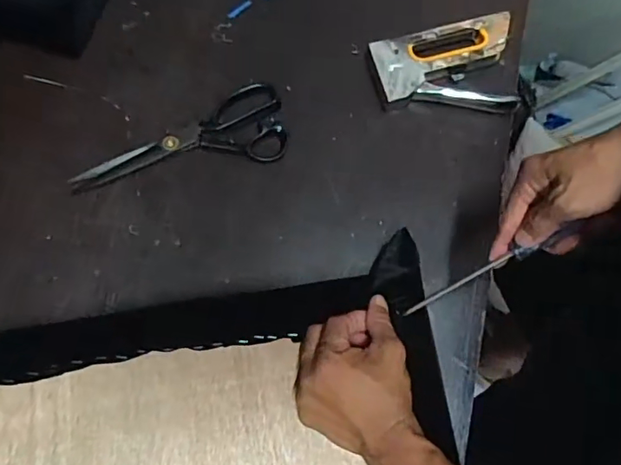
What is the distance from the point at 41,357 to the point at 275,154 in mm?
314

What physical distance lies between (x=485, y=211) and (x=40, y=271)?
0.492 m

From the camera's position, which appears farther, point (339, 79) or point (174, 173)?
point (339, 79)

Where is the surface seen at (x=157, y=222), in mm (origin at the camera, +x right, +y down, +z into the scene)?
(-168, -11, 563)

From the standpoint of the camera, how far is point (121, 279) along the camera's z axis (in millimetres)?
545

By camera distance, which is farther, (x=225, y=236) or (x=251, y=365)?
(x=225, y=236)

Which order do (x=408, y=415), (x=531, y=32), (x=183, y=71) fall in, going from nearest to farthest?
(x=408, y=415)
(x=183, y=71)
(x=531, y=32)

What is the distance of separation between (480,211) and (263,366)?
30.0 centimetres

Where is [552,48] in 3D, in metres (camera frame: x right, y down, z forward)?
(0.581, -0.441, 1.232)

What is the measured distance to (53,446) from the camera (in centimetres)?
45.2

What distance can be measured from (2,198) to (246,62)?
0.324 meters

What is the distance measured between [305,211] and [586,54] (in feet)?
3.297

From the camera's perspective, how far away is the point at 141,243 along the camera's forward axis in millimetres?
556

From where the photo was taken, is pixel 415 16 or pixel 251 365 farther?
pixel 415 16

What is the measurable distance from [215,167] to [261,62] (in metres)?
0.162

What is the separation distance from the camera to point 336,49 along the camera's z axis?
25.79 inches

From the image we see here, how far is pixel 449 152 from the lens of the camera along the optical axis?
0.592 m

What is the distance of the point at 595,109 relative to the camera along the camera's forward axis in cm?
128.1

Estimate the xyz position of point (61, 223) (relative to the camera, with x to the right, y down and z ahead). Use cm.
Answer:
(-27.3, -1.0, 56.4)

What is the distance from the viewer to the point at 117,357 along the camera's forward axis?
0.471 meters

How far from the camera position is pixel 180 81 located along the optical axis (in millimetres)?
621

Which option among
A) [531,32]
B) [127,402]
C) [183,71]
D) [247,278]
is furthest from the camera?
[531,32]

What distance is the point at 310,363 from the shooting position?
1.416ft
